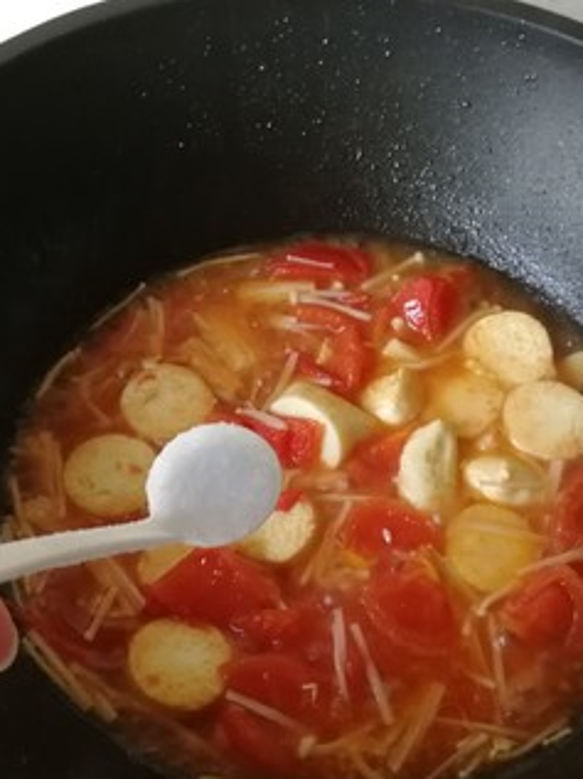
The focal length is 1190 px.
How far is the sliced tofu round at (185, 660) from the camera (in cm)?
33.5
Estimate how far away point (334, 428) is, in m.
0.375
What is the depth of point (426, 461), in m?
0.366
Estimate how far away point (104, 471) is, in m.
0.369
